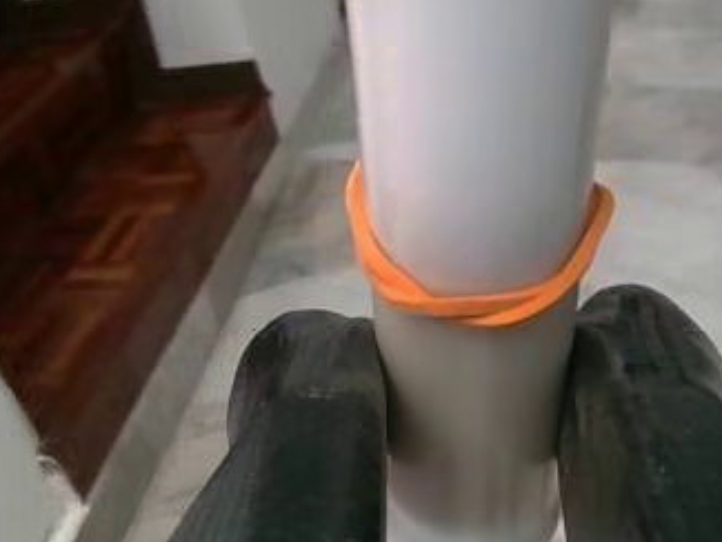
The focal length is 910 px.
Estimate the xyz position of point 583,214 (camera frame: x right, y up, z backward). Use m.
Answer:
(0.020, 0.005, -0.080)

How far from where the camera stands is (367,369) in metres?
0.085

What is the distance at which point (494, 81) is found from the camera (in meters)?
0.065

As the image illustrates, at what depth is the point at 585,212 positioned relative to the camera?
3.23 inches

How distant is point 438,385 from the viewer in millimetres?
86

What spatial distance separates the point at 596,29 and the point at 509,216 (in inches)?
0.61

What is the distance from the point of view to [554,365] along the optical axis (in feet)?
0.273

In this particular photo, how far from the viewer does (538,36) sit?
63 mm

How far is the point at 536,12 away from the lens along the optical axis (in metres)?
0.062

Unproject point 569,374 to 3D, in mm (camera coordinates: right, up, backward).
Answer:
(20, -10, -87)

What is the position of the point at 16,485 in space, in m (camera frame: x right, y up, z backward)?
(-0.377, -0.236, -0.997)

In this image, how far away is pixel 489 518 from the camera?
0.332 ft

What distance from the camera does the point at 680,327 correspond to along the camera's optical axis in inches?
3.66
